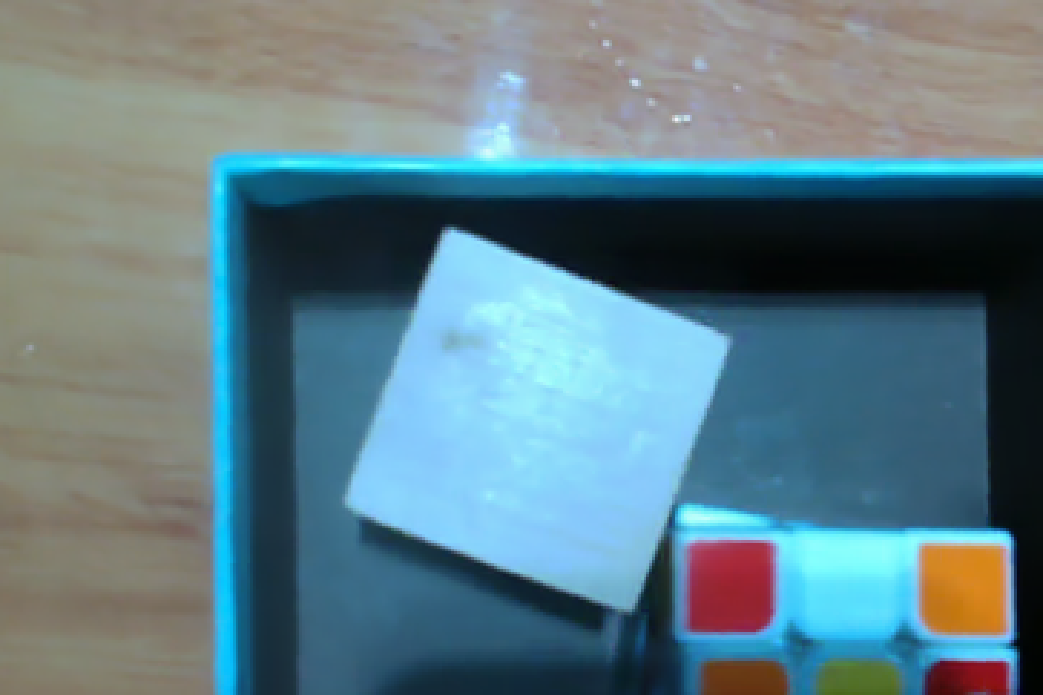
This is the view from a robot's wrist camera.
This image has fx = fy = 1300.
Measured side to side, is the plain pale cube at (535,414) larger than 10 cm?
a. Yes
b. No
b.

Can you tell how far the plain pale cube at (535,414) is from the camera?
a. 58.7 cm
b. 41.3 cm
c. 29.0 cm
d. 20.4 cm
d.

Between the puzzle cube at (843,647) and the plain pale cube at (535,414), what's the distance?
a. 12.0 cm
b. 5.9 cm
b.

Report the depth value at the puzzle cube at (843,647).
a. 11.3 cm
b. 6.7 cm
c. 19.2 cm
c.

